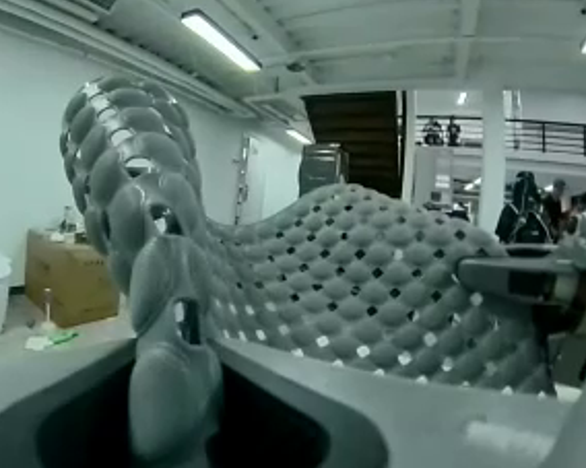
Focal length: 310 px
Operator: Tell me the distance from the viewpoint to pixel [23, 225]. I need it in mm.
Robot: 1996 millimetres
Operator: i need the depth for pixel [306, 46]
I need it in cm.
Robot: 298.1 centimetres
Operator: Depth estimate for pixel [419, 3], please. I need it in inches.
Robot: 85.4 inches
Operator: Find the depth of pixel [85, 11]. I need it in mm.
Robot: 1634 millimetres
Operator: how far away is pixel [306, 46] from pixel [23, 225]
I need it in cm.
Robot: 329.8 centimetres
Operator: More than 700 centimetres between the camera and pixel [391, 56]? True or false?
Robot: False
